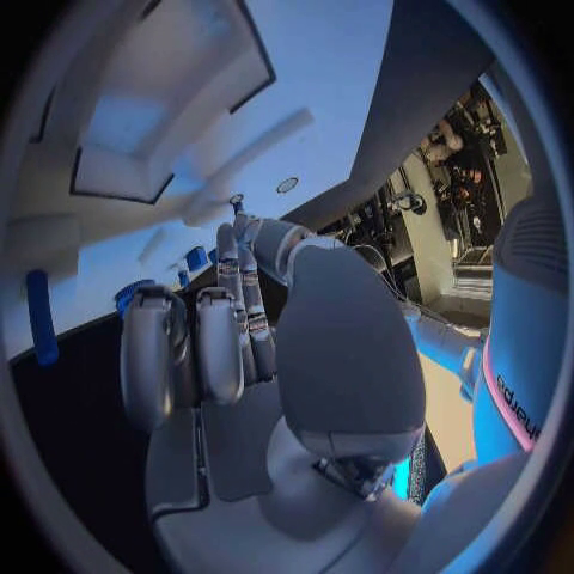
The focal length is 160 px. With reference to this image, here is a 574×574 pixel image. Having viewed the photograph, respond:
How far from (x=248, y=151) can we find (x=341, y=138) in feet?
0.28

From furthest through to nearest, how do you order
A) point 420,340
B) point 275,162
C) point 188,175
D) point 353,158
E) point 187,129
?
point 420,340, point 353,158, point 275,162, point 188,175, point 187,129

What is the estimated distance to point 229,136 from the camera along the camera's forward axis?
0.228ft

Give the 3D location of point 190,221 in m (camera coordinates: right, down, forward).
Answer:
(-0.080, -0.045, 0.122)

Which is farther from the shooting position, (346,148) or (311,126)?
(346,148)

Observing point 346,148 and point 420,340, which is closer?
point 346,148

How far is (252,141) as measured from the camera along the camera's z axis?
0.264 ft

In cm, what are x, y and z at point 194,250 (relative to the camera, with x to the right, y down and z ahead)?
(-10.1, -3.3, 16.6)

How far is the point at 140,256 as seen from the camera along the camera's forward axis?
118mm

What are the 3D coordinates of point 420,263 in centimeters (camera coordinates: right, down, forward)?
(241.8, -32.1, 223.2)

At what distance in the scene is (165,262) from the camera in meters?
0.16

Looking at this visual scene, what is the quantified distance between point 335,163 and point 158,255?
207mm

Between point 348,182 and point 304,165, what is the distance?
14.9 cm

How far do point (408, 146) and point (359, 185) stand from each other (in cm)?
12.4

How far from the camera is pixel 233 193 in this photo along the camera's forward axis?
0.12 meters

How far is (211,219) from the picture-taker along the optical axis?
136 mm

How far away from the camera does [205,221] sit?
133 mm

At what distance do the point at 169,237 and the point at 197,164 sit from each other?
0.07 m

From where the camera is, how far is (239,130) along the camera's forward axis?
0.227 ft

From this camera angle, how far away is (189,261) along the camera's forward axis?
0.549 ft

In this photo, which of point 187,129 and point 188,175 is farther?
point 188,175

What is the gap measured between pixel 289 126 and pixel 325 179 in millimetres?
122

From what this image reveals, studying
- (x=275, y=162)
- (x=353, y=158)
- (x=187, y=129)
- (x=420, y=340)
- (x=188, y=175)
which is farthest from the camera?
(x=420, y=340)
